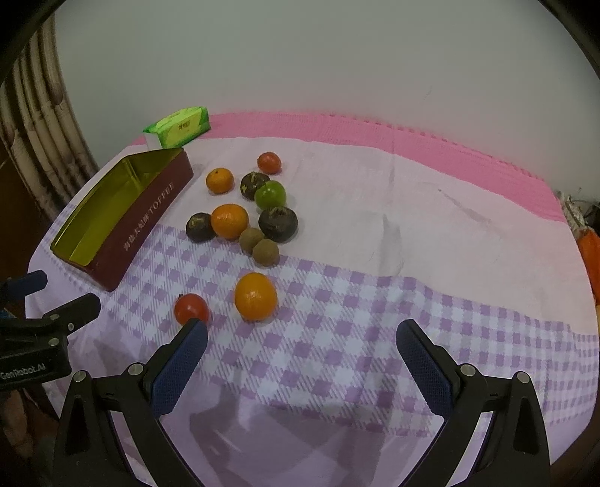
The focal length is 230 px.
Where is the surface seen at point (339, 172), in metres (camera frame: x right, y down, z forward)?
(0.055, -0.119, 0.316)

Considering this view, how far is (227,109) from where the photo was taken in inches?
19.85

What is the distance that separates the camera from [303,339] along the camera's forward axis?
18.0cm

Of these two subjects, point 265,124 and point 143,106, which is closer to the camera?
point 265,124

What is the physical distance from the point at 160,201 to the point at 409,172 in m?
0.367

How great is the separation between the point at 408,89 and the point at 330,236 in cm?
39.0

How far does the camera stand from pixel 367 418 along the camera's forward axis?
0.131 m

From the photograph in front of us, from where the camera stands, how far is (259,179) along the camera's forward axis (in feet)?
0.899

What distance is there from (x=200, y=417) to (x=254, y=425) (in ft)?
0.150

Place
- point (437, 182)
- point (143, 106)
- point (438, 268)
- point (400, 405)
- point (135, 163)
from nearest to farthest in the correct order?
1. point (400, 405)
2. point (438, 268)
3. point (437, 182)
4. point (135, 163)
5. point (143, 106)

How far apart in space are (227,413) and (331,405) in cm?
8.0

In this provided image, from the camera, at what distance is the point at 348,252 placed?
0.230 metres

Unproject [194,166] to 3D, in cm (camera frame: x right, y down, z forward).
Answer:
(-18.7, -15.3, 35.3)

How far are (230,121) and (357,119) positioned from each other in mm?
302

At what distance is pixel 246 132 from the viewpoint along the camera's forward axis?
1.381 feet

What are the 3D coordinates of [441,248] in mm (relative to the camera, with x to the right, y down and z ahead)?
(159, -6, 228)

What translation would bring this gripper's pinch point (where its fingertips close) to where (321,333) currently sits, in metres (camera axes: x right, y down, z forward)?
(0.015, 0.029, 0.052)

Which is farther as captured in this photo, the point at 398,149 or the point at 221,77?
the point at 221,77

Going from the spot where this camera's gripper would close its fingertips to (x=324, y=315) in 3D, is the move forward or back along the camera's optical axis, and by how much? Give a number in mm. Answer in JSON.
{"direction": "forward", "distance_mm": 61}

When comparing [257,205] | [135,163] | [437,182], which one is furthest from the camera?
[135,163]

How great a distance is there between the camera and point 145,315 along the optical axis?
7.45 inches

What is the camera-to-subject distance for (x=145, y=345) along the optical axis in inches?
6.71

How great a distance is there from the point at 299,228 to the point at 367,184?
0.405 ft

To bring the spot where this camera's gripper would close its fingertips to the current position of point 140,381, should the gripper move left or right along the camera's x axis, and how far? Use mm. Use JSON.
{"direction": "left", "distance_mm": 56}

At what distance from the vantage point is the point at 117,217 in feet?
0.937

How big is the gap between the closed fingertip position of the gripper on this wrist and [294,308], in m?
0.069
